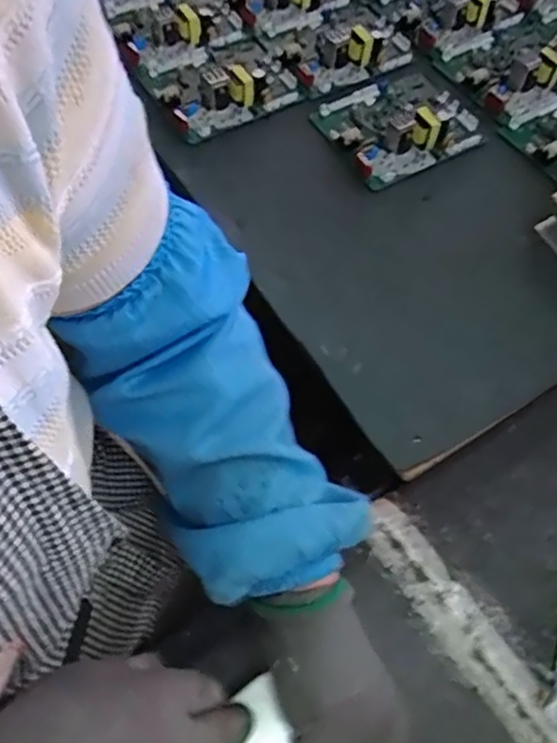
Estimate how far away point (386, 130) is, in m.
0.681
